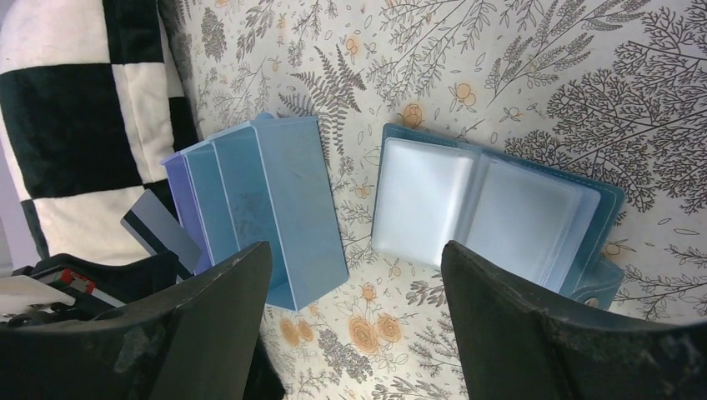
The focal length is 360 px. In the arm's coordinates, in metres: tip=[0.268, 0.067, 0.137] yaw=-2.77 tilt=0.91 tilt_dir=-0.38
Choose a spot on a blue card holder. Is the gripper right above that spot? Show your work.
Blue card holder: pixel (590, 279)
Going straight down, the gripper lands at: (484, 191)
Error right in the image ≈ 0.066 m
Error up in the image ≈ -0.044 m
Image right, in the arm's axes = (cos(yaw), sin(yaw)) = (cos(-2.77), sin(-2.77)) = (-0.932, -0.363)
Image up, in the arm's axes = (-sin(yaw), cos(yaw)) = (0.363, -0.932)
Move = error right × image right + error up × image up = 0.066 × (-0.932, -0.363) + (-0.044) × (0.363, -0.932) = (-0.077, 0.017) m
New position = tip + move = (0.268, 0.067) + (-0.077, 0.017) = (0.191, 0.084) m
Length of the move = √((-0.077)² + 0.017²) = 0.079 m
Lined up (within 0.02 m)? 0.079 ≥ 0.02, so no
